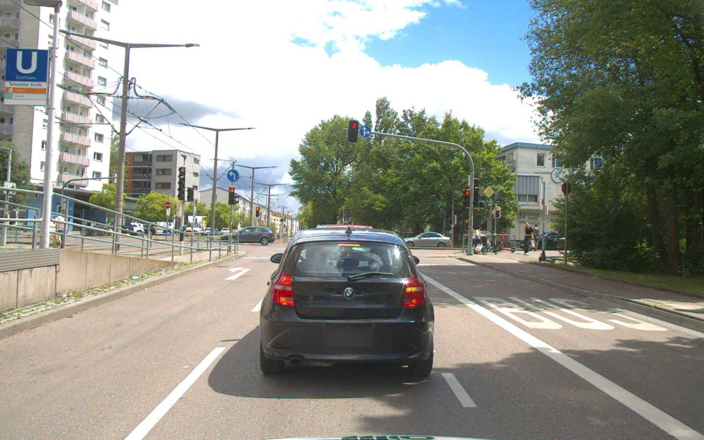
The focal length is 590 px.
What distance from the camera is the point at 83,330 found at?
26.7 ft

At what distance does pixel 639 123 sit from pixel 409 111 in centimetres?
5798

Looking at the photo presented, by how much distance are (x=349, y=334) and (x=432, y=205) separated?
171 ft

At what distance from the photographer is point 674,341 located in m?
8.03

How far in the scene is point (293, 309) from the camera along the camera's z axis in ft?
17.5

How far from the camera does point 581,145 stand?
14.0 m

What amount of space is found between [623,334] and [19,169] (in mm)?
65626

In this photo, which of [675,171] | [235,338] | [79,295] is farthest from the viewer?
[675,171]

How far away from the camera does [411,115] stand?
2819 inches

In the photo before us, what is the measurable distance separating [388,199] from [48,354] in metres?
59.4

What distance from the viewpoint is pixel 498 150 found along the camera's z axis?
58.1m

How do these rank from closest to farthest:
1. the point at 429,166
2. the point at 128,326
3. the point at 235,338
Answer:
the point at 235,338
the point at 128,326
the point at 429,166

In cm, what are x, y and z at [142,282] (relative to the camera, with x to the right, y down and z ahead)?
(-473, 139, 1298)

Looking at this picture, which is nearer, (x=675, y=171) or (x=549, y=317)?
(x=549, y=317)

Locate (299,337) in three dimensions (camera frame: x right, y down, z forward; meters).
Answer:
(-0.52, 1.02, 5.26)

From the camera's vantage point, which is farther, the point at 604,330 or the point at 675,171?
the point at 675,171

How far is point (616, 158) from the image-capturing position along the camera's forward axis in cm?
1665

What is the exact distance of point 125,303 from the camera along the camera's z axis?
35.3ft

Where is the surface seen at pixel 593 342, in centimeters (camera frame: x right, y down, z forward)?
(313, 159, 784)

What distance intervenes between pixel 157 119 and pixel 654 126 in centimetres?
2473

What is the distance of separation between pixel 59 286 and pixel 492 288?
371 inches

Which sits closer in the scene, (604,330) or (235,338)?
(235,338)

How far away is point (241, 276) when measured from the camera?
1662cm
